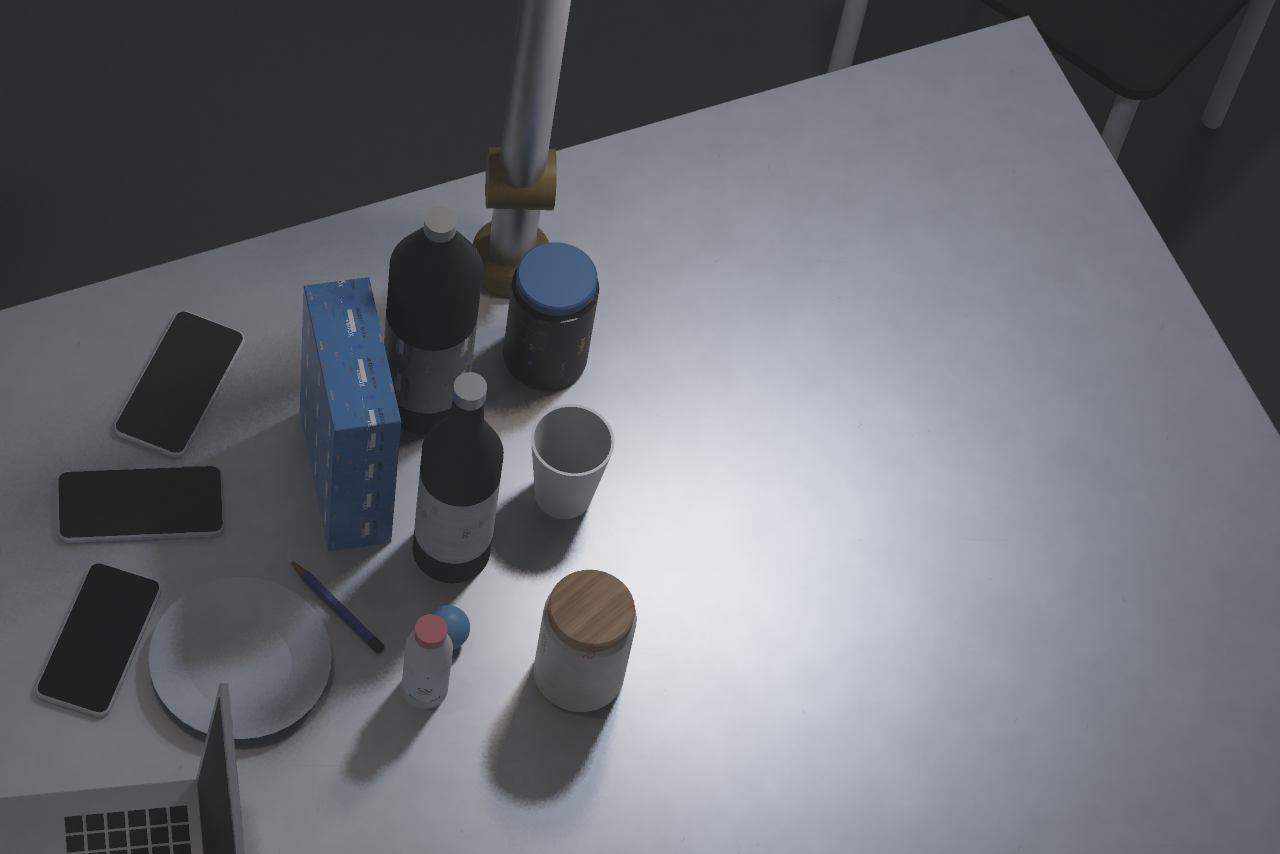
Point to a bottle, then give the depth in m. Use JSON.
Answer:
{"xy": [458, 488], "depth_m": 2.954}

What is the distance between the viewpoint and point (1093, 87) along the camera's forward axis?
436.8 cm

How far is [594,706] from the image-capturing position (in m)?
3.041

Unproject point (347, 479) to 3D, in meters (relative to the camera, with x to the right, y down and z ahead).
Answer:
(-0.273, 0.049, 3.001)

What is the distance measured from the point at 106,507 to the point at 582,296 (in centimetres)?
50.4

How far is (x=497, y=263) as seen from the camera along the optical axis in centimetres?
326.6

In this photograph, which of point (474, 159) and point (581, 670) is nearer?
point (581, 670)

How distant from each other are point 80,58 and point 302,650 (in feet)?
4.662

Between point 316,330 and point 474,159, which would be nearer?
point 316,330

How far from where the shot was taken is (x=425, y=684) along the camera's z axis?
299.3 cm

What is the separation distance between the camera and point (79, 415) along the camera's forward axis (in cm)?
316.2

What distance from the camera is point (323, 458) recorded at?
3.037m

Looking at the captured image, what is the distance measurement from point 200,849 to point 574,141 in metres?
1.541

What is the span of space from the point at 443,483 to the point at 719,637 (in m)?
0.338

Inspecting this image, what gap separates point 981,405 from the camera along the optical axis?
3.281 metres

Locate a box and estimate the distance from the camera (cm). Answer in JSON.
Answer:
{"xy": [349, 413], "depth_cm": 293.0}

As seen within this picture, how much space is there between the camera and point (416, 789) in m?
2.993

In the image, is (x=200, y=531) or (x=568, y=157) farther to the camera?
(x=568, y=157)

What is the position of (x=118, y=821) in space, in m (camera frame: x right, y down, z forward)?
(-0.476, 0.360, 2.931)
